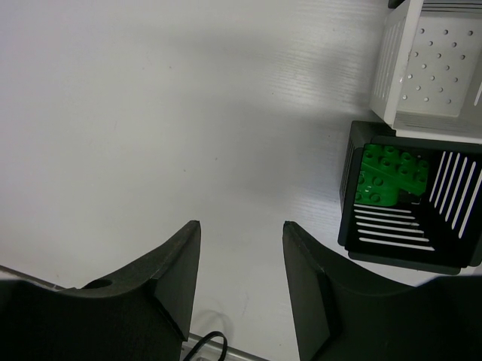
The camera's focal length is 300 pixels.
1. Are the fingers to the left of the white perforated bin at (427, 84)?
A) No
B) Yes
B)
2. The black slatted container at (432, 233) right of jaws?
A) Yes
B) No
A)
3. To place the black slatted container at (432, 233) at the white perforated bin at (427, 84), would a person move it down or up in the picture?
A) down
B) up
B)
4. After the gripper moves 7 cm in its pointing direction, are the fingertips beyond the point level with the white perforated bin at (427, 84)?
A) Yes
B) No
B)
